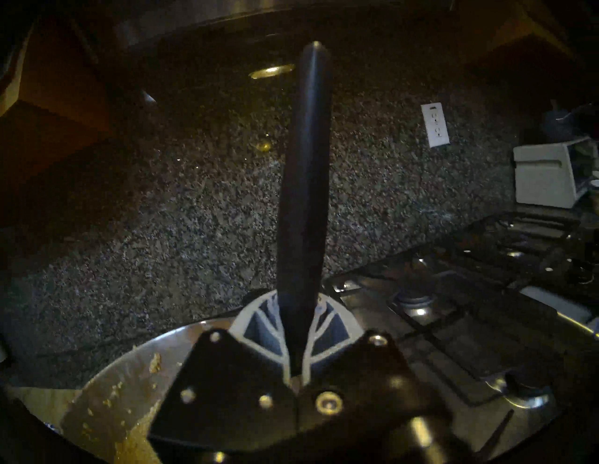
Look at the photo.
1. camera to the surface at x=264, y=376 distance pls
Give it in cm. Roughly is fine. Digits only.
6
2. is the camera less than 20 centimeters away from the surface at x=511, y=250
No
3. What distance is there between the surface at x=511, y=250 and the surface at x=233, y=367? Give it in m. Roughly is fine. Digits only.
0.56
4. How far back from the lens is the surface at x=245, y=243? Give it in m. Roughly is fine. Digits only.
0.52
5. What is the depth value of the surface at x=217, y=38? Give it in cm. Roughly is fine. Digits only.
41
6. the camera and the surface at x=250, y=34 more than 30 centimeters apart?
Yes
